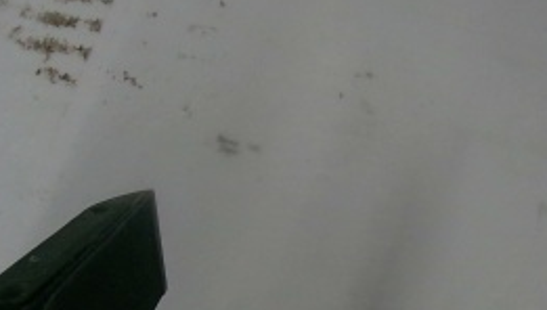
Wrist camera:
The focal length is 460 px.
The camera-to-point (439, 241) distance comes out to 166 millimetres.
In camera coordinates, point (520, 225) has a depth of 166 millimetres.
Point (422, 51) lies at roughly 180 millimetres from the camera.
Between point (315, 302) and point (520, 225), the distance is 85 millimetres.
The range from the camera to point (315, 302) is 162 millimetres.
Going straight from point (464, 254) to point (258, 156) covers 86 millimetres.
